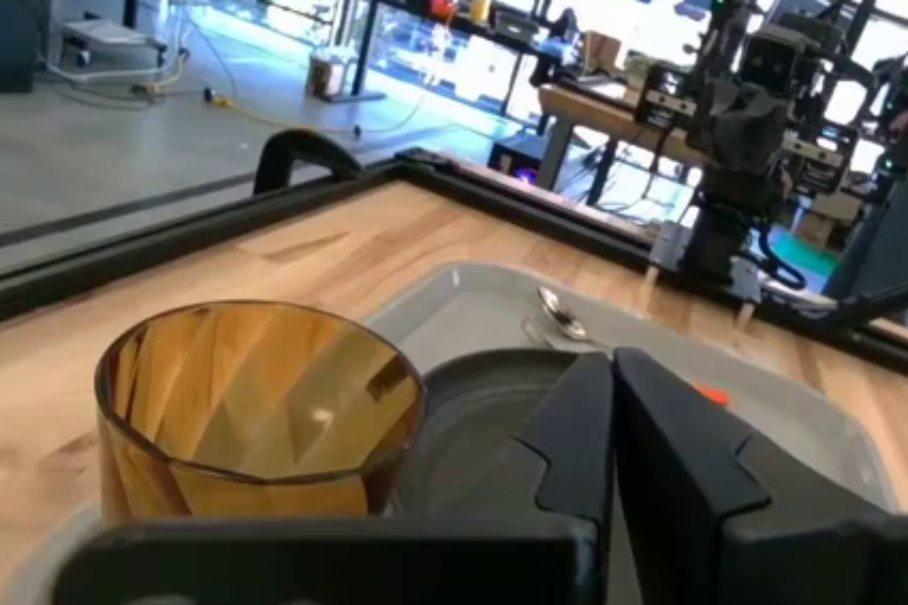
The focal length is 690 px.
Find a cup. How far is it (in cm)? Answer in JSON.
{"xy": [261, 400], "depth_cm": 25.2}
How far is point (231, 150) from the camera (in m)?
3.200
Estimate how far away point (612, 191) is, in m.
2.968
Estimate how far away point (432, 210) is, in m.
0.725
